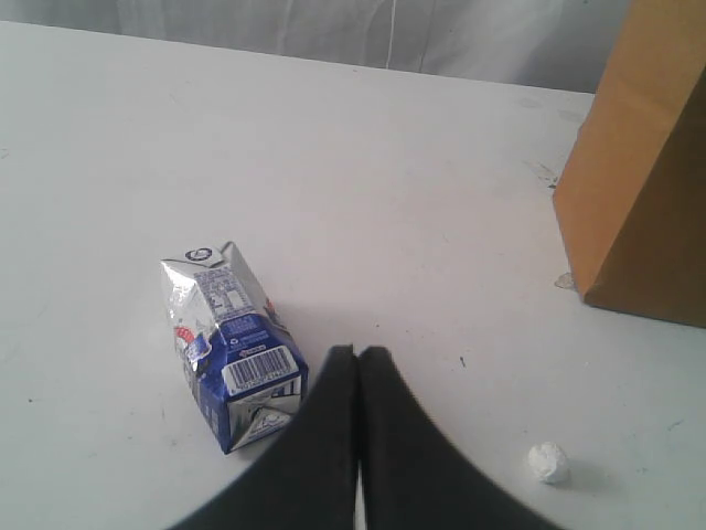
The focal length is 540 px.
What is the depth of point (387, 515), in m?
0.061
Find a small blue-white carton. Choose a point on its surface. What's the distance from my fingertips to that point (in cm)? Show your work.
Where the fingertips would meet: at (359, 385), depth ~ 12.0 cm
Small blue-white carton: at (234, 348), depth ~ 24.9 cm
Forward = object depth - fingertip depth = 24.9 - 12.0 = 12.9 cm
Right of the fingertips ~ -5.6 cm
Down from the fingertips ~ 1.7 cm
Total distance = sqrt(forward**2 + right**2 + down**2) = sqrt(12.9**2 + (-5.6)**2 + 1.7**2) = 14.2 cm
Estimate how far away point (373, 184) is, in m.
0.478
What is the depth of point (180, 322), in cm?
27.6
